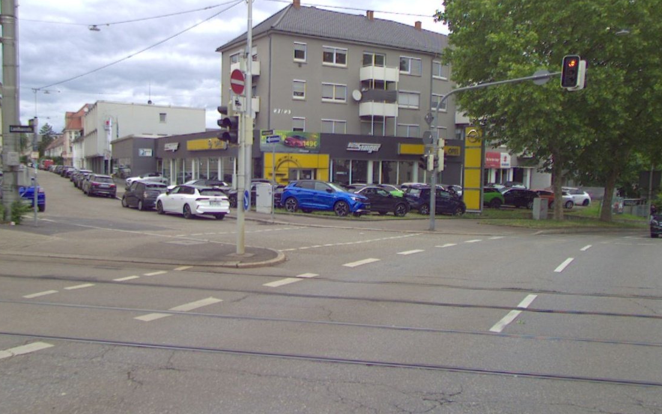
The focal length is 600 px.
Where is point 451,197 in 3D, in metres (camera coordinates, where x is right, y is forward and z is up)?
(6.90, 36.30, 0.51)

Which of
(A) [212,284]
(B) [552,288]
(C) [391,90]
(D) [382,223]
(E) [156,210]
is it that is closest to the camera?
(A) [212,284]

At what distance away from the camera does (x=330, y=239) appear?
17.5 m

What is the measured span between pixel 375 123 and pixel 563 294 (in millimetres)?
42860

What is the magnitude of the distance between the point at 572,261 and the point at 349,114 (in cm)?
3725

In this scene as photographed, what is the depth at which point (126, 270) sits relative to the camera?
10.1 m

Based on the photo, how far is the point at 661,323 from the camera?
7824 mm

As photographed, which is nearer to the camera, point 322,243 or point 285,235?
point 322,243

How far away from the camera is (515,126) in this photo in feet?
107

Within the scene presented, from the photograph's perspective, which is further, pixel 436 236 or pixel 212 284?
pixel 436 236

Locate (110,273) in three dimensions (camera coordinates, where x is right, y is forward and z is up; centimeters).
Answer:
(-367, 956, -106)

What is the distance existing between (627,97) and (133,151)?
40.6m

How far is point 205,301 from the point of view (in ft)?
25.5

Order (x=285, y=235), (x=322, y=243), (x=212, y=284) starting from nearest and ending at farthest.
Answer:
(x=212, y=284)
(x=322, y=243)
(x=285, y=235)

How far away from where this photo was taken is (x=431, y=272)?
36.7 feet

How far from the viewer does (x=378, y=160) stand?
51991mm

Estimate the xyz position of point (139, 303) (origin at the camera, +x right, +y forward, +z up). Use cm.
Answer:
(-248, 749, -121)

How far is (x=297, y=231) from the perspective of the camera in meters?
20.4

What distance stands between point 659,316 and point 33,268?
933 centimetres

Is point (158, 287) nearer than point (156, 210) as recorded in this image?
Yes

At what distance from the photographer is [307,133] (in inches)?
1679

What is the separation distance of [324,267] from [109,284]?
414cm

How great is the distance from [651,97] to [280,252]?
26.4m
